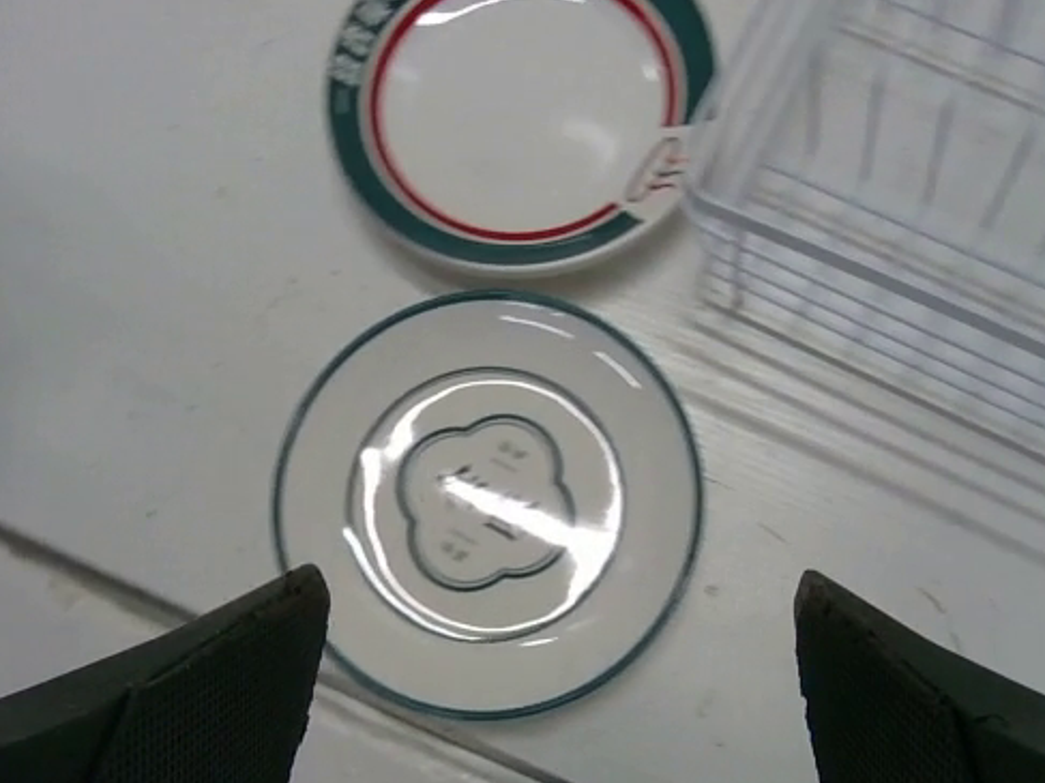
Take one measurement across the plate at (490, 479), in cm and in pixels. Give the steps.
Real size ≈ 20.8 cm
Edges: (385, 322), (598, 685)
Size in pixels = √((598 − 385)² + (685 − 322)²) = 421 px
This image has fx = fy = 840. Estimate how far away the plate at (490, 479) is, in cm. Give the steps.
Distance from the camera = focal length × real size / size in pixels = 840 × 20.8 / 421 = 41.5 cm
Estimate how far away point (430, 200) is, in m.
0.429
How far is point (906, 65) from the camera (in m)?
0.435
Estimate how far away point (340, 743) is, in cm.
38.9
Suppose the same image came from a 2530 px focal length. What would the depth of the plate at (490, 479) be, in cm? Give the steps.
Distance from the camera = focal length × real size / size in pixels = 2530 × 20.8 / 421 = 125.0 cm
